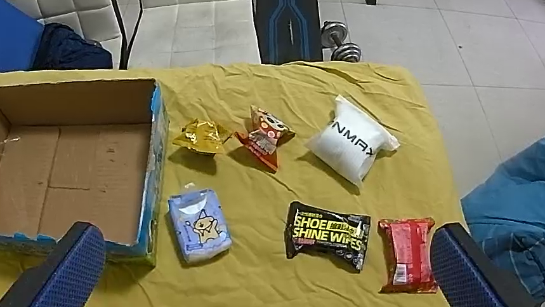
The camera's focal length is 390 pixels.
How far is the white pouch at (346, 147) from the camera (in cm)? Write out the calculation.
Physical size ≈ 10.4 cm
Edges: (331, 167), (371, 117)
Apparent size = √((371 − 331)² + (167 − 117)²) = 64 px
Depth = focal length × physical size ÷ apparent size = 390 × 10.4 ÷ 64 = 63.4 cm
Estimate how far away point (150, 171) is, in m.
0.500
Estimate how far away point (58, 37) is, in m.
1.100
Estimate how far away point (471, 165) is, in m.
1.431
